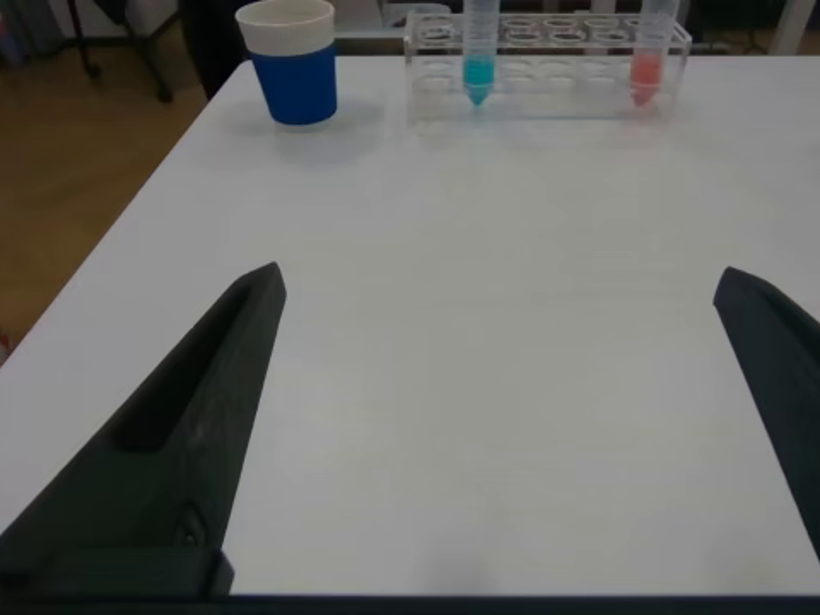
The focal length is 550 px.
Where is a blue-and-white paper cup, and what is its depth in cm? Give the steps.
Position in the image: (289, 67)
Endpoints: (252, 63), (333, 62)
Size in pixels = sqrt((333 - 252)^2 + (63 - 62)^2) = 81 px
True size ≈ 6.4 cm
Distance from the camera = focal length * true size / size in pixels = 550 * 6.4 / 81 = 43.5 cm
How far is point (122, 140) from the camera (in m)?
2.005
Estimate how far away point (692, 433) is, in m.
0.264
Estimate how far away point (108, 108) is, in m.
2.215
